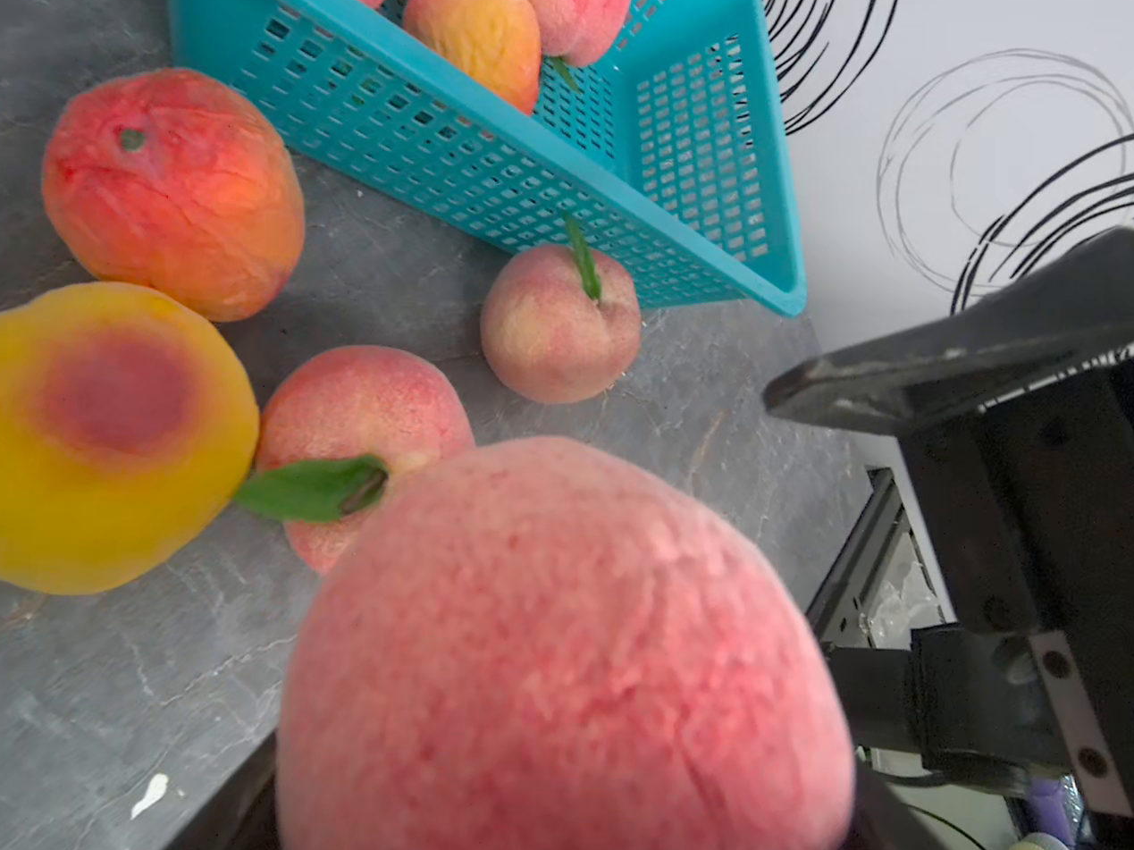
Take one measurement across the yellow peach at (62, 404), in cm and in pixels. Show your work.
Real span ≈ 6.8 cm
Edge pixels: (26, 304), (126, 582)
Apparent span = √((126 − 26)² + (582 − 304)²) = 295 px
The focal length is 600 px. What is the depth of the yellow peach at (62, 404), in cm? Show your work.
Depth = focal length × real span / apparent span = 600 × 6.8 / 295 = 13.8 cm
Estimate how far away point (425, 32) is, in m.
0.28
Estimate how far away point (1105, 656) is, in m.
0.14
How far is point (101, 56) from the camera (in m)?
0.22
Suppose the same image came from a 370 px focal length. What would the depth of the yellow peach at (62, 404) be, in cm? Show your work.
Depth = focal length × real span / apparent span = 370 × 6.8 / 295 = 8.5 cm
